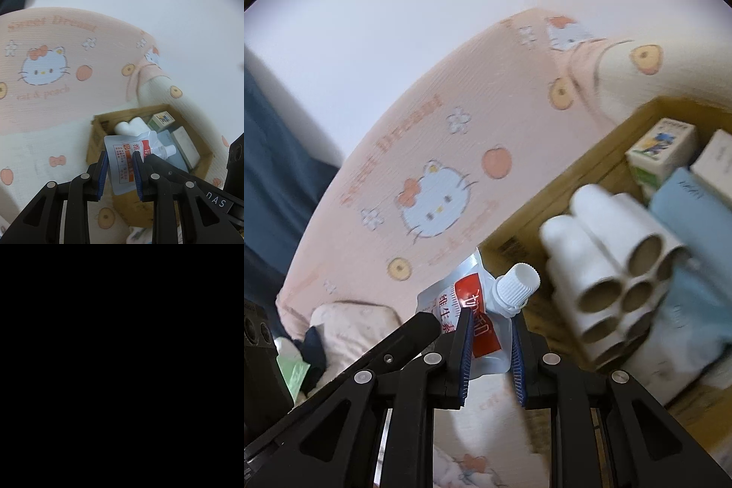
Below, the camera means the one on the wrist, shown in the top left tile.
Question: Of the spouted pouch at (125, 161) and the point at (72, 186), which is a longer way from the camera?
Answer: the spouted pouch at (125, 161)

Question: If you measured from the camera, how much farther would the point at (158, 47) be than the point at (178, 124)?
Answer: 0.165 metres

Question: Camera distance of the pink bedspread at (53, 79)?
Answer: 0.348 metres

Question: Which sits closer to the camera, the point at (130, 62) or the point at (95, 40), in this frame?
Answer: the point at (95, 40)

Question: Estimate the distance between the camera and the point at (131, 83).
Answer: 0.527 metres

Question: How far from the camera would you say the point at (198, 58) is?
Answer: 0.393 metres

